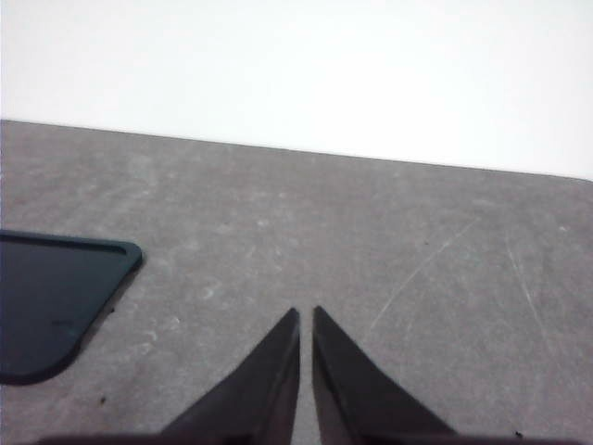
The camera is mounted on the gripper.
Give a pixel on the black tray, and its distance along the optical axis in m. Format: JSON
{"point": [46, 300], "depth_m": 0.323}

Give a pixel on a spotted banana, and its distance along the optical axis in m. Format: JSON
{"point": null, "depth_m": null}

